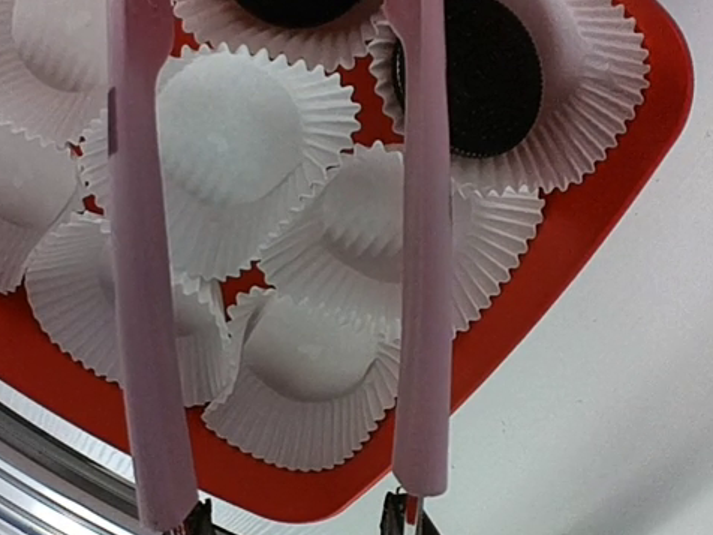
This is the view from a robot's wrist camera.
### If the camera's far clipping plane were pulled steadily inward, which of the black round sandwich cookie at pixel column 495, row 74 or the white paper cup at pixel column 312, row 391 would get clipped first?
The white paper cup

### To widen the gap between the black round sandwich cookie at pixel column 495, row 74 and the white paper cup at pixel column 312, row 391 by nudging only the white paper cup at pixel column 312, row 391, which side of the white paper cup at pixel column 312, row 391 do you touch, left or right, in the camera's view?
Right

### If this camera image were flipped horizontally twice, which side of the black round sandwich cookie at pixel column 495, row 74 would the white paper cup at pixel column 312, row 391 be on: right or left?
Left

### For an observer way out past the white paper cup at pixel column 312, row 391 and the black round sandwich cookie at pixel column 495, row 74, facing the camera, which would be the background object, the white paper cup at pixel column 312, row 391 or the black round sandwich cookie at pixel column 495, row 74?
The black round sandwich cookie

